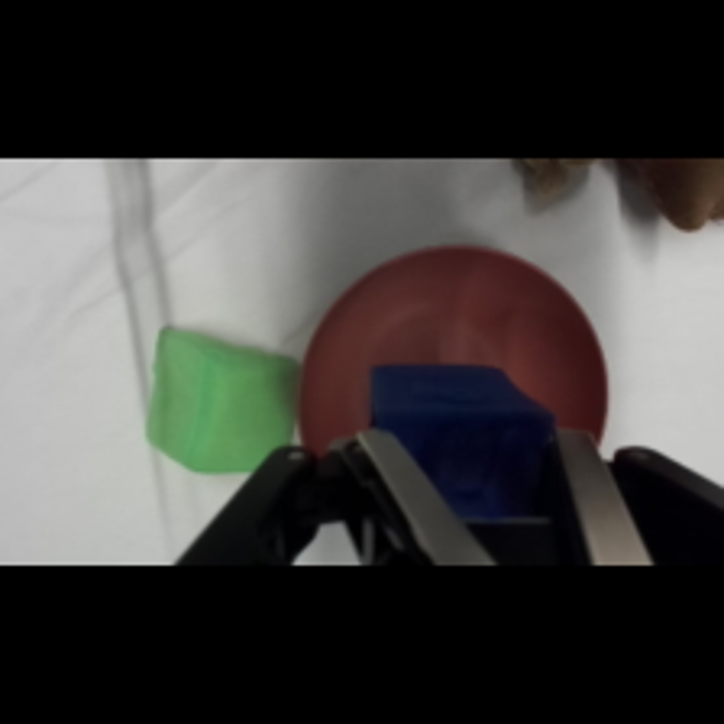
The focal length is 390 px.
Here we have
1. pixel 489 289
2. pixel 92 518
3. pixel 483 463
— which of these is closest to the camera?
pixel 483 463

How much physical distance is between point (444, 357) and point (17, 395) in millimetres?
299

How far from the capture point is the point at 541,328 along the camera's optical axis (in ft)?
0.790

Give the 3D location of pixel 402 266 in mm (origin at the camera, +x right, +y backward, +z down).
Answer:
(21, -214, -55)

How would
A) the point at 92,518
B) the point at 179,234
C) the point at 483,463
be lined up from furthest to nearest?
the point at 92,518 > the point at 179,234 > the point at 483,463

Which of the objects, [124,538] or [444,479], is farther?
[124,538]

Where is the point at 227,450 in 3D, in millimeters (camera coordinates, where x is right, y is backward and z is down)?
(-84, -241, 52)

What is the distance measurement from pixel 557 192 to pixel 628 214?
6.4cm

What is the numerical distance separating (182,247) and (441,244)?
175 mm

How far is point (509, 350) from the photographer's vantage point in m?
0.264

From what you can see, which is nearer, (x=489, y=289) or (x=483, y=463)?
(x=483, y=463)

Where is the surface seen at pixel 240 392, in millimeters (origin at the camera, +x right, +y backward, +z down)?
(-74, -235, 16)

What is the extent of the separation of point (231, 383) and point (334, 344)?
65mm

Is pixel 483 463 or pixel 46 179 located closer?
pixel 483 463

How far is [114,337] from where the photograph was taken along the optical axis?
0.270 meters

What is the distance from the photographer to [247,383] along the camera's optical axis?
0.235 meters

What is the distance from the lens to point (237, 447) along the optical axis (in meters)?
0.243

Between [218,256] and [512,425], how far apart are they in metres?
0.225

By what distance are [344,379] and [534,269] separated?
0.127m

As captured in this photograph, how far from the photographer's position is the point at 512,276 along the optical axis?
0.222m

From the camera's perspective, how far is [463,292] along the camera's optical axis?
0.818 ft

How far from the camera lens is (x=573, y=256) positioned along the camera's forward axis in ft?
0.888

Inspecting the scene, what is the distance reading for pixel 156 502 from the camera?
0.941 ft
